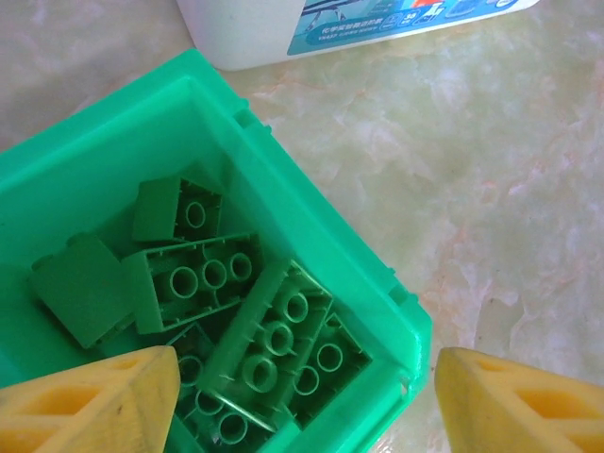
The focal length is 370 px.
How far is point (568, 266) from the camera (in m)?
0.258
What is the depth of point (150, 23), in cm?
22.4
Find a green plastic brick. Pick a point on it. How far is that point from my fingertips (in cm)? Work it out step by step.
Where the fingertips would meet: at (306, 342), depth ≈ 9.5 cm
Green plastic brick: at (255, 363), depth ≈ 15.6 cm
Forward = object depth - fingertip depth = 15.6 - 9.5 = 6.1 cm
Right of the fingertips ≈ -2.1 cm
Down from the fingertips ≈ 2.8 cm
Total distance = sqrt(forward^2 + right^2 + down^2) = sqrt(6.1^2 + (-2.1)^2 + 2.8^2) = 7.0 cm
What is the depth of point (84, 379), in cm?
7.2
